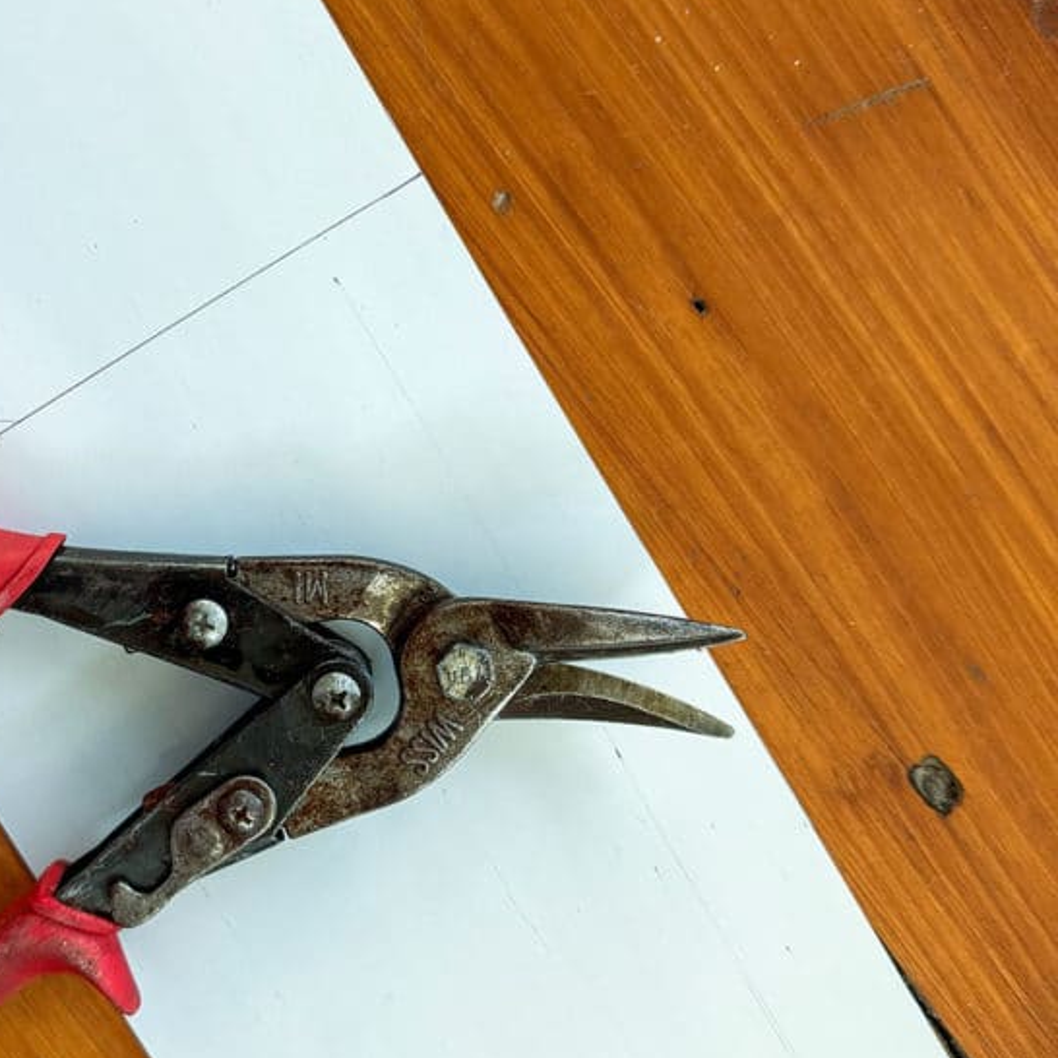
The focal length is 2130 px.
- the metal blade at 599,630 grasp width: 10 mm
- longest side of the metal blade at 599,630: 51 mm
